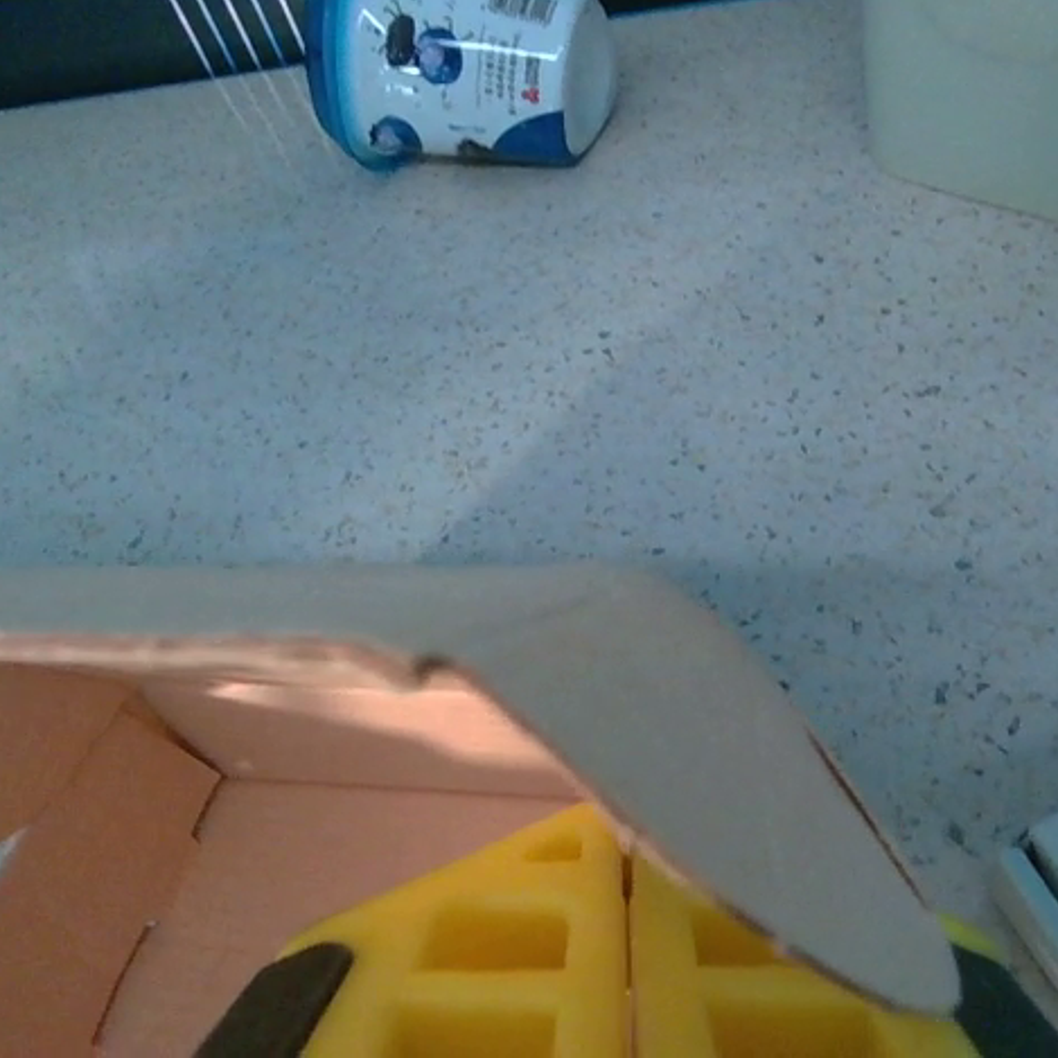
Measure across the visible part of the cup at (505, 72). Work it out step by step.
Real size ≈ 12.7 cm
Edge pixels: (307, 72), (614, 72)
Apparent size = 614 − 307 = 307 px
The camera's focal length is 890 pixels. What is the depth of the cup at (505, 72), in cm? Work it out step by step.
Depth = focal length × real size ÷ apparent size = 890 × 12.7 ÷ 307 = 36.8 cm
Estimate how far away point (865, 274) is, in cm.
29.3
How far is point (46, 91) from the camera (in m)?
0.607
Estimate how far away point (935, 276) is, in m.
0.284
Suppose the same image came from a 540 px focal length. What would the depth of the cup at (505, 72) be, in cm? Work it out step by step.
Depth = focal length × real size ÷ apparent size = 540 × 12.7 ÷ 307 = 22.3 cm
